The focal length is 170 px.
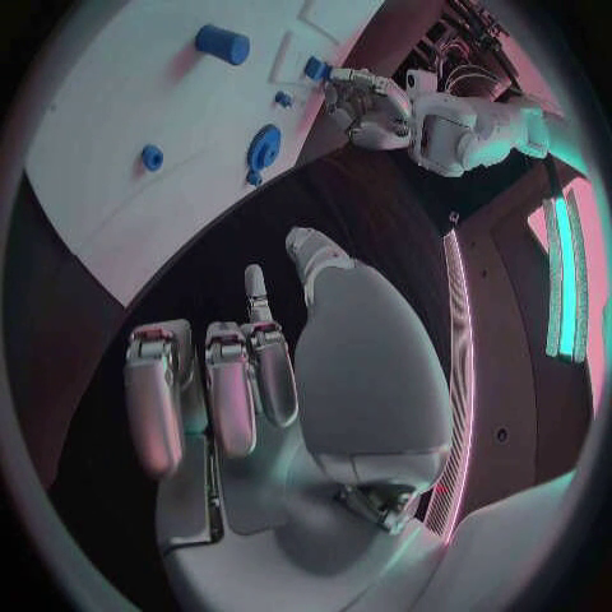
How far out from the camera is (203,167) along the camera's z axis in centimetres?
14.3

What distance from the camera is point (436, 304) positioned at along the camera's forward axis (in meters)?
1.187

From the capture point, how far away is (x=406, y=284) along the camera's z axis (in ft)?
3.440

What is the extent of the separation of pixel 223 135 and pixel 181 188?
0.062m

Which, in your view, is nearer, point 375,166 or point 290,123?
point 290,123

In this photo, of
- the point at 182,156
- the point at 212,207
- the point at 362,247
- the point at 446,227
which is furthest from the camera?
the point at 446,227

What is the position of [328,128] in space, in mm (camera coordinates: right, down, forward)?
(67, -357, 339)

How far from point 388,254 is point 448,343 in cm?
83.9

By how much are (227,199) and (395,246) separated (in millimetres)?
1232

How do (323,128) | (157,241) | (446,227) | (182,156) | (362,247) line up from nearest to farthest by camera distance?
(182,156) < (157,241) < (323,128) < (362,247) < (446,227)

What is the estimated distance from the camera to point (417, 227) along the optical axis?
1.466 m

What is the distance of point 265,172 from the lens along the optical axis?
270 mm

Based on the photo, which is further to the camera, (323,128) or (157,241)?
(323,128)

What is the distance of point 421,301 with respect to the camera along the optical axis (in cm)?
108.7

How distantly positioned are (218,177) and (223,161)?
0.78 inches

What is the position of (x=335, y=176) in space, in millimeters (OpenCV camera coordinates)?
(237, -712, 1039)

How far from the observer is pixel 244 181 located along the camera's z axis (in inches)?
9.22

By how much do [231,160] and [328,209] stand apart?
80.4 centimetres

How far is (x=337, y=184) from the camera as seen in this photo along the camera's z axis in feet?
3.314

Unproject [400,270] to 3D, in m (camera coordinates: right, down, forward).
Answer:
(0.693, -0.194, 1.066)

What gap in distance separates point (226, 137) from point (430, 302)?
1.504 metres

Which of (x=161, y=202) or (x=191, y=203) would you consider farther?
(x=191, y=203)

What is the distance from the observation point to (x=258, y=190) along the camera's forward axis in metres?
0.293
